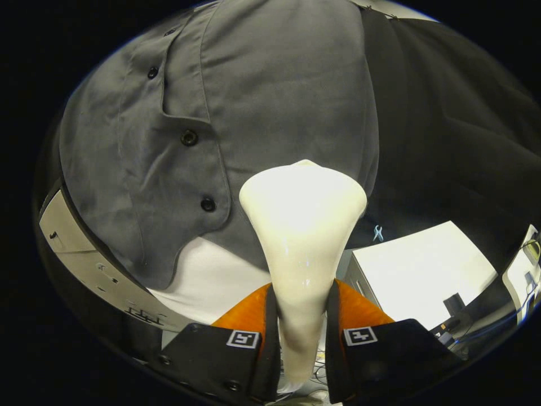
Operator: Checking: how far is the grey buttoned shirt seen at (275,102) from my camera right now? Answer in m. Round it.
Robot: 0.14
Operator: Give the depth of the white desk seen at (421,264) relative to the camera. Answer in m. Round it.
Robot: 0.40
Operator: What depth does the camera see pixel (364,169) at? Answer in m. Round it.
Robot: 0.18
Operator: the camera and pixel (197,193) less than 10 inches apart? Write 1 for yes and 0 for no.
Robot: 1
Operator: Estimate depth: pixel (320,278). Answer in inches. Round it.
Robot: 4
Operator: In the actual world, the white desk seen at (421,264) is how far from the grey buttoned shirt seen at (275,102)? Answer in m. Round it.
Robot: 0.61
